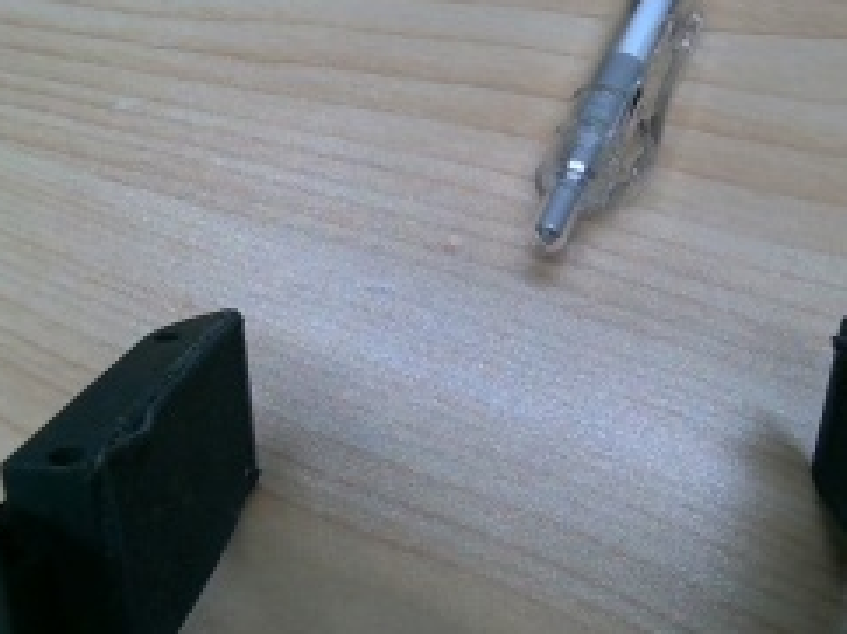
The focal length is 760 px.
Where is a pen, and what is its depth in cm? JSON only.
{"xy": [600, 159], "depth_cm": 11.5}
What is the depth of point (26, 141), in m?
0.128
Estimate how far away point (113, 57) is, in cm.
13.7
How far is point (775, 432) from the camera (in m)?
0.104
